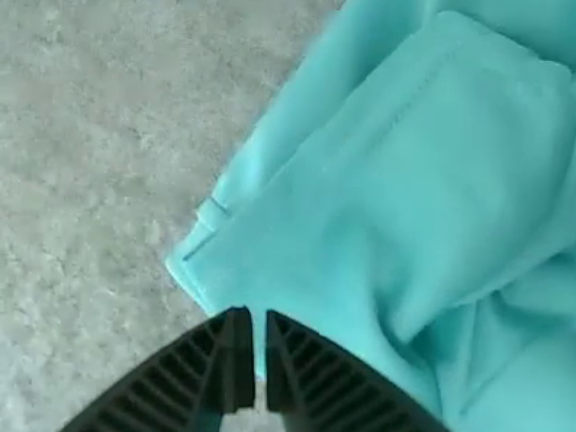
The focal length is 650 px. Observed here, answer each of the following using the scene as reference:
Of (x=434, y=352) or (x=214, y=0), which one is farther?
(x=214, y=0)

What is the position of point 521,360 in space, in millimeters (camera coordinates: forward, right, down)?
(200, 71, 44)

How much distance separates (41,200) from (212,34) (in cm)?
9.8

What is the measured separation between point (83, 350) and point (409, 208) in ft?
0.489

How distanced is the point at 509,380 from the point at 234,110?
13.1cm

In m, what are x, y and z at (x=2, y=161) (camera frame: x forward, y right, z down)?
(0.274, -0.119, -0.023)

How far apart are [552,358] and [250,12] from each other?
156 mm

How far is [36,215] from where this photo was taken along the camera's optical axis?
10.54 inches

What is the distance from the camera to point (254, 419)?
235mm

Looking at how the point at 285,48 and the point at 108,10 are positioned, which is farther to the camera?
the point at 108,10

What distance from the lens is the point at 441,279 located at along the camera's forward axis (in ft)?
0.583

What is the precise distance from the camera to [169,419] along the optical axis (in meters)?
0.098

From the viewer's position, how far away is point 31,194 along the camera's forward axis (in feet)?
0.882

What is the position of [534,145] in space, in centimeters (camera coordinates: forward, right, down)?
(17.6, 6.6, -1.9)

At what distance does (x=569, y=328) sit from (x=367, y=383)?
0.383 ft

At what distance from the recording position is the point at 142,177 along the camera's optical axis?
0.252 metres

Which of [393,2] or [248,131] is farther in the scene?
[248,131]

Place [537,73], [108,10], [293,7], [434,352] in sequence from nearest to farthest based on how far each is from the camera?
[537,73]
[434,352]
[293,7]
[108,10]

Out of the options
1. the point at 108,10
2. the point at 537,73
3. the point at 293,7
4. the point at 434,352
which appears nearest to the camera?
the point at 537,73

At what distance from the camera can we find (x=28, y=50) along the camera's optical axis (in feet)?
0.887

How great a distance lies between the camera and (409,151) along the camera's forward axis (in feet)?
0.597

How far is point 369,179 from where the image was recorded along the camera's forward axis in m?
0.180

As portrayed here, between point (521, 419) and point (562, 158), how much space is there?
0.081 meters
